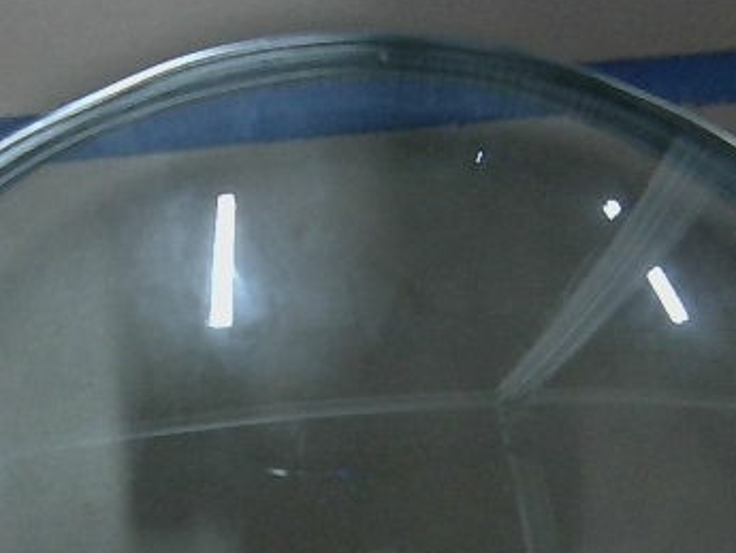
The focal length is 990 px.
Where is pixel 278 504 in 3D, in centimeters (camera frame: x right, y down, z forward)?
(-1.8, 4.6, 19.6)

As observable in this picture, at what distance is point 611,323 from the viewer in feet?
0.648

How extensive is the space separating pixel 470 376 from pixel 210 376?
0.052m

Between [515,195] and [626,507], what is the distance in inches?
2.61

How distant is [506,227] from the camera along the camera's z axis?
0.639 ft

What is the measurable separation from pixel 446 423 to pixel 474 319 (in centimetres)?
2.2

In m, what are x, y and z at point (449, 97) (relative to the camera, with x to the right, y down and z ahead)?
(0.015, -0.034, 0.193)

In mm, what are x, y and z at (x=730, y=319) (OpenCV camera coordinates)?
(71, 9, 198)

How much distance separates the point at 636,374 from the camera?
19.8cm

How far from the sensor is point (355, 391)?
195mm

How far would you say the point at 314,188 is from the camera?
0.628 feet

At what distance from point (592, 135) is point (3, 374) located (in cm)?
12.3

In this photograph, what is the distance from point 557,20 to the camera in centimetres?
19.7

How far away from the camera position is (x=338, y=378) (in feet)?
0.639

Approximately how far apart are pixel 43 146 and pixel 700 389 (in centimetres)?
13.7

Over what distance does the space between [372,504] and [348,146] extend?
71mm

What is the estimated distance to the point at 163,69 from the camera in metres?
0.191

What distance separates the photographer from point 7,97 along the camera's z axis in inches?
7.44
